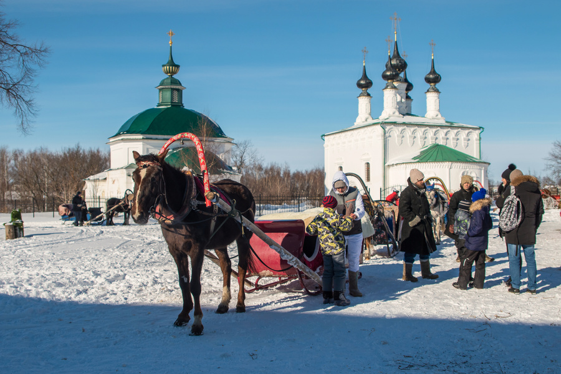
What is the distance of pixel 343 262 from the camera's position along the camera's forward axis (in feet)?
21.8

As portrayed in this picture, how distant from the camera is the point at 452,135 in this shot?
43000 millimetres

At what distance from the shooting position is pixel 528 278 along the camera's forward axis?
709 centimetres

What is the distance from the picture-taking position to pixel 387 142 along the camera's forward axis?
133 feet

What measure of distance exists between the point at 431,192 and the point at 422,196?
392 cm

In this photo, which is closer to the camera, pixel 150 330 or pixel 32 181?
pixel 150 330

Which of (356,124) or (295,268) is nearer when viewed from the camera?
(295,268)

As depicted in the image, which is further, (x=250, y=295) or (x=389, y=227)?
(x=389, y=227)

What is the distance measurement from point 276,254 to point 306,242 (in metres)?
0.75

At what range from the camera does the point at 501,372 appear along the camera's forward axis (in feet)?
13.5

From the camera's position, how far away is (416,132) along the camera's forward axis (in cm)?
4147

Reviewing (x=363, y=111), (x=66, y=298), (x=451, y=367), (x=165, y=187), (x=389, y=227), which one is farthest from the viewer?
(x=363, y=111)

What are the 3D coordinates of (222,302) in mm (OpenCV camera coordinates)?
(-790, 1585, 6402)

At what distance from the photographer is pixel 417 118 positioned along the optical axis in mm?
44500

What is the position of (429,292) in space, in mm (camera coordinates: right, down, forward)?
(2326, 1646, 7277)

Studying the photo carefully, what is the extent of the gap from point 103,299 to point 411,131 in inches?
1482

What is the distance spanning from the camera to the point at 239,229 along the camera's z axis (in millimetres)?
6695

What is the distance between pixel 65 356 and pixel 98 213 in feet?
60.5

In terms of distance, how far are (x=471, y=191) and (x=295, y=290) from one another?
12.6ft

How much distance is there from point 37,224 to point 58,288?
16650 millimetres

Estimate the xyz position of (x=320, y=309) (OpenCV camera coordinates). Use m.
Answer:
(0.55, 1.70, 6.50)

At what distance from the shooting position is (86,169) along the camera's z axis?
58.7m

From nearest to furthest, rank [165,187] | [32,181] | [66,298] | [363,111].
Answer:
[165,187] → [66,298] → [363,111] → [32,181]
